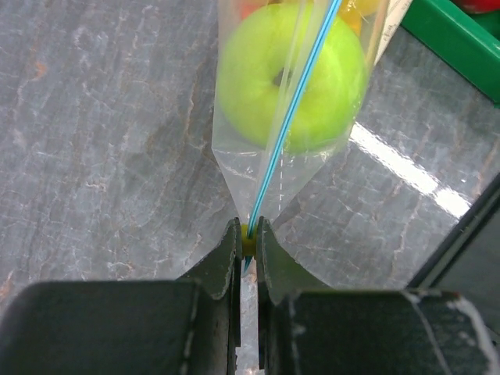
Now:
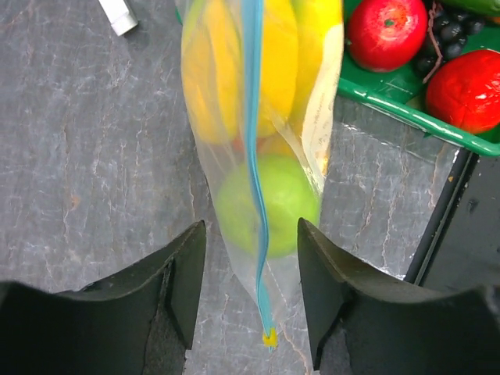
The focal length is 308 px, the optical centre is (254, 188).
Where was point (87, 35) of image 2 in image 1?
out of view
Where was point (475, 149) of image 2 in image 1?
out of view
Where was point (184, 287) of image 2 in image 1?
on the gripper
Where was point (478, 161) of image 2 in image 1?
out of view
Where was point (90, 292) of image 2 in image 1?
on the gripper
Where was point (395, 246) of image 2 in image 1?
[420, 229]
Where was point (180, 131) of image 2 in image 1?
[200, 21]
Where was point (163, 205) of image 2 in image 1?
[152, 104]
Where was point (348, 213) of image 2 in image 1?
[375, 175]
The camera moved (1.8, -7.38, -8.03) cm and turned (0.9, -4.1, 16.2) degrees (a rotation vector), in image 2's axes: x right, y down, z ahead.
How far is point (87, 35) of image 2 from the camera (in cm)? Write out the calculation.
Same point in image 1: out of view, so can't triangulate
Depth by eye ≈ 42.1 cm
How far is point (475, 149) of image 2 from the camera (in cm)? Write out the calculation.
Same point in image 1: out of view, so can't triangulate
Depth by eye ≈ 29.0 cm
